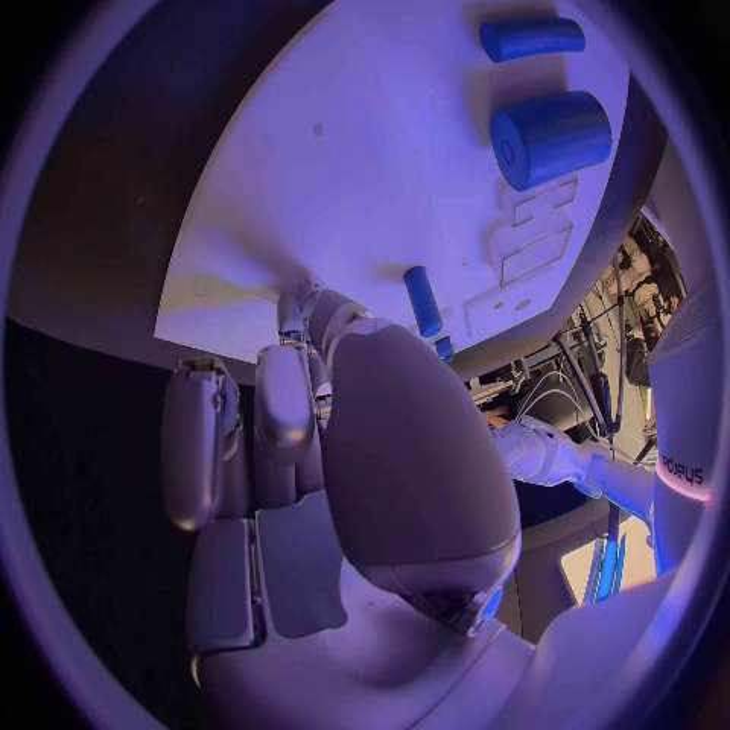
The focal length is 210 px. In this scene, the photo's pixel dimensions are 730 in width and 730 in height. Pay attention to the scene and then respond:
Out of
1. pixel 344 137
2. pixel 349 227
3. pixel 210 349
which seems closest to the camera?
pixel 344 137

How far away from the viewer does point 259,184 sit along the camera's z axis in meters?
0.07

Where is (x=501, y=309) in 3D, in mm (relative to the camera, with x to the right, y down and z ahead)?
(177, -55, 217)

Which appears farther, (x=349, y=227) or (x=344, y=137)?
(x=349, y=227)

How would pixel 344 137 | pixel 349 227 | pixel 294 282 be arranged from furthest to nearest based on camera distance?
1. pixel 294 282
2. pixel 349 227
3. pixel 344 137

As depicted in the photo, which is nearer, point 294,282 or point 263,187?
point 263,187

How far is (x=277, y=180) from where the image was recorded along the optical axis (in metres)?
0.07

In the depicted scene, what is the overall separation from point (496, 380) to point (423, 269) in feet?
5.37

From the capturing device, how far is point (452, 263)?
0.488ft

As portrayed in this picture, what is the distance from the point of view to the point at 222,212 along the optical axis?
0.08 metres

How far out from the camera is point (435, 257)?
0.14 meters

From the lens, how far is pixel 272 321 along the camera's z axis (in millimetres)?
167

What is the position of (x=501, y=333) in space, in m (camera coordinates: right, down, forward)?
(0.260, -0.045, 0.322)

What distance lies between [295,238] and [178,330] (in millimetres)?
130

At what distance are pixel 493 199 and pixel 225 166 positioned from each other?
0.487 feet

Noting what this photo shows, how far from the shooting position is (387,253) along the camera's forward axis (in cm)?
12.9

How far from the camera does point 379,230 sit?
112mm

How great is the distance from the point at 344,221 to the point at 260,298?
0.08 metres

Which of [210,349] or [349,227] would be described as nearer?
[349,227]

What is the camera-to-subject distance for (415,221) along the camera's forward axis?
0.360 feet

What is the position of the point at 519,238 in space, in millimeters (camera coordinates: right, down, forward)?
(113, -71, 108)

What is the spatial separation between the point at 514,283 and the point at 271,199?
225mm

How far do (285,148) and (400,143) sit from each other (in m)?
0.05
